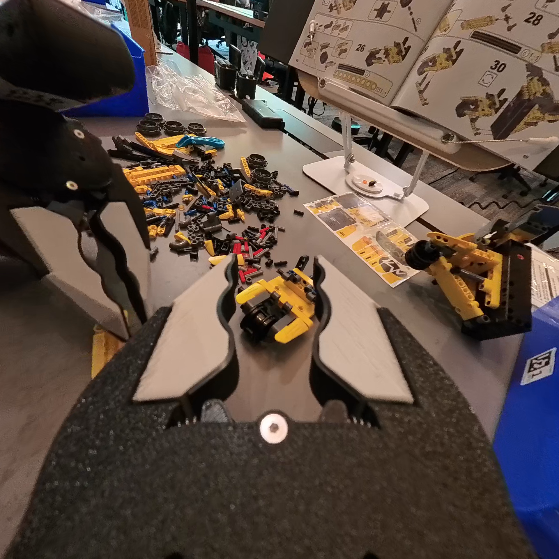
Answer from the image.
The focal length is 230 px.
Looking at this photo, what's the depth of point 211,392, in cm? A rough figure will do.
7cm from the camera.
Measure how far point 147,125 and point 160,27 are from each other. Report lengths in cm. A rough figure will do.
Looks like 493cm.
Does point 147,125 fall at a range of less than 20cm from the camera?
no
